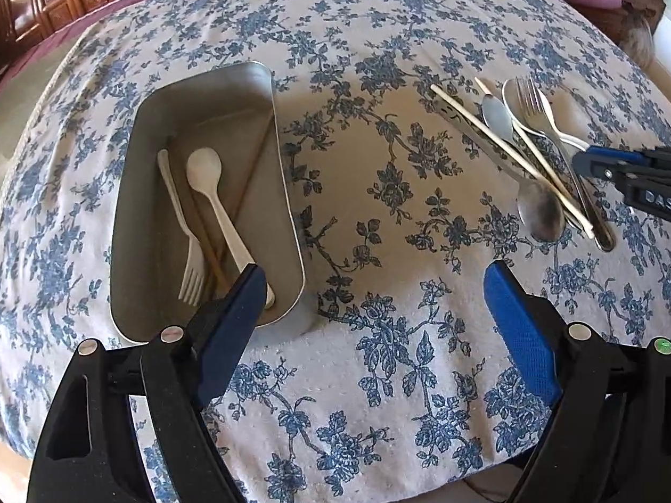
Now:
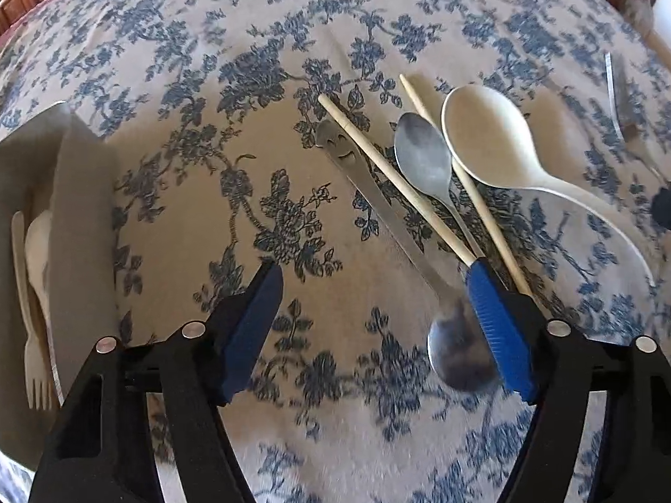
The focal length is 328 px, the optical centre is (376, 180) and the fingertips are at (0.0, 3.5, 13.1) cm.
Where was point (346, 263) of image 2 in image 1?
[464, 169]
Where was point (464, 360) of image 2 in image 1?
[537, 222]
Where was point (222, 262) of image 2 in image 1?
[387, 169]
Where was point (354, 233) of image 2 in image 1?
[465, 155]
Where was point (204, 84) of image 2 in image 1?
[344, 74]
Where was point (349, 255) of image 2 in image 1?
[465, 165]
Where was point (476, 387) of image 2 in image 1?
[547, 238]
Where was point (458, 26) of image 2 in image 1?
[503, 51]
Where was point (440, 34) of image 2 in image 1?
[493, 55]
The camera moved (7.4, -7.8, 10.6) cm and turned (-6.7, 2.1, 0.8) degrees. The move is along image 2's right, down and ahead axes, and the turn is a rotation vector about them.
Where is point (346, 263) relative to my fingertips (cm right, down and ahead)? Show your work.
Match in image 1: (464, 169)
Lens distortion: small
With the camera's turn undone = (464, 169) rotated by (6.7, -2.1, -0.8) degrees = (452, 129)
Parallax in y = 129 - 263 = -134 px
Pixels from centre = 129 - 180 = -51 px
Depth = (focal length * move down - pixels from centre * move ahead) / parallax = (328 * (-7.8) - (-51) * 10.6) / (-134) = (-2558.4 - (-540.6)) / (-134) = -2017.8 / (-134) = 15.1 cm
Right of the camera = (x - centre x) * depth / focal length = (346 - 376) * 15.1 / 328 = -1.4 cm
Down from the camera = (y - centre y) * depth / focal length = (263 - 180) * 15.1 / 328 = 3.8 cm
From the fingertips = (right, down, depth) - fingertips = (-1.4, 3.8, 15.1) - (0.0, 3.5, 13.1) = (-1.4, 0.3, 2.0) cm
Between the fingers? no
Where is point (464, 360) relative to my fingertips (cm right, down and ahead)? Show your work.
Match in image 1: (537, 222)
Lens distortion: too large to triangulate
Depth ~ 12.9 cm
Right of the camera ~ 4.0 cm
Down from the camera ~ 8.2 cm
From the fingertips = (right, down, depth) - fingertips = (4.0, 8.2, 12.9) - (0.0, 3.5, 13.1) = (4.0, 4.7, -0.2) cm
Between the fingers? no
